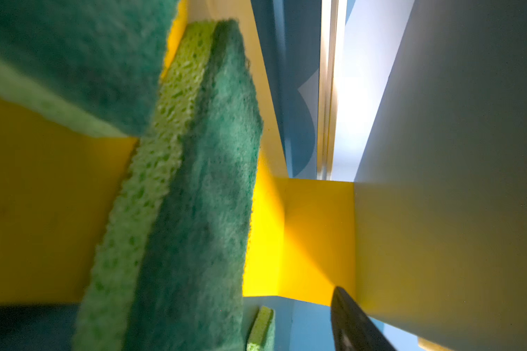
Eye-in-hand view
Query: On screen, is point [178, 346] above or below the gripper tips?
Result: below
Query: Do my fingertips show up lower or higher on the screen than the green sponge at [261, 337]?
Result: higher
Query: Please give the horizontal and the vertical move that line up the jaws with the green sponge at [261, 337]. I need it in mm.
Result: right by 14 mm; down by 191 mm
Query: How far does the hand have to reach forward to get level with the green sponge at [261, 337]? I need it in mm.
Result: 93 mm
